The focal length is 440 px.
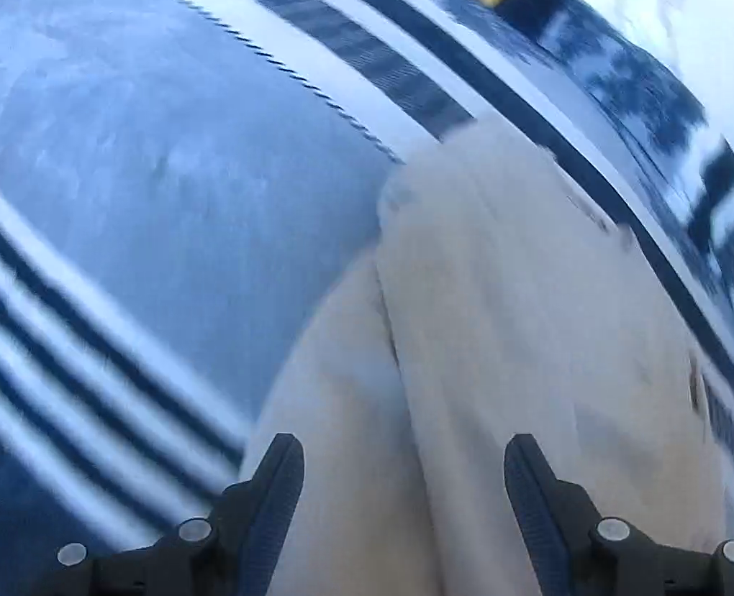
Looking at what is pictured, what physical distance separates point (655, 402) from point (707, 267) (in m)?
0.62

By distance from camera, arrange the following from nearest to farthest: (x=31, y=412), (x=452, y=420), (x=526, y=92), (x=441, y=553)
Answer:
1. (x=31, y=412)
2. (x=441, y=553)
3. (x=452, y=420)
4. (x=526, y=92)

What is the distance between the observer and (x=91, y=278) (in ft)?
0.63

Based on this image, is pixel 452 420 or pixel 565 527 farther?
pixel 452 420

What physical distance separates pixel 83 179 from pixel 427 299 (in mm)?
221

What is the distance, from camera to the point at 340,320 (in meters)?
0.24

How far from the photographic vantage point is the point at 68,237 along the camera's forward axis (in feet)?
0.63

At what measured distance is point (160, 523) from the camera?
0.16 meters

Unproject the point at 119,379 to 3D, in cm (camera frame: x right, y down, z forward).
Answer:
(-11.6, 3.5, 18.1)

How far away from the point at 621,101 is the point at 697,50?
1.12 metres

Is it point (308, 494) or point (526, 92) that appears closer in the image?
point (308, 494)

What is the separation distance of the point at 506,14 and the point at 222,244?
803 mm

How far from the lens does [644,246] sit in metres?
0.57

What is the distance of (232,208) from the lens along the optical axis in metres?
0.25

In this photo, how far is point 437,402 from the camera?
0.24 metres

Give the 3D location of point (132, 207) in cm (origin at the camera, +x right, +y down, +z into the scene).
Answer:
(-13.1, -5.2, 21.9)

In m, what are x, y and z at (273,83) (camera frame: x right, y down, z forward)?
(-0.076, -0.170, 0.317)

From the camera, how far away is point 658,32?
2.580 feet

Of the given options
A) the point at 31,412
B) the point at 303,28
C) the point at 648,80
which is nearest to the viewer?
the point at 31,412

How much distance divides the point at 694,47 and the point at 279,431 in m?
2.03

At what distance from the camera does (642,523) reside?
29.4 cm

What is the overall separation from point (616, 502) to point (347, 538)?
24.1cm
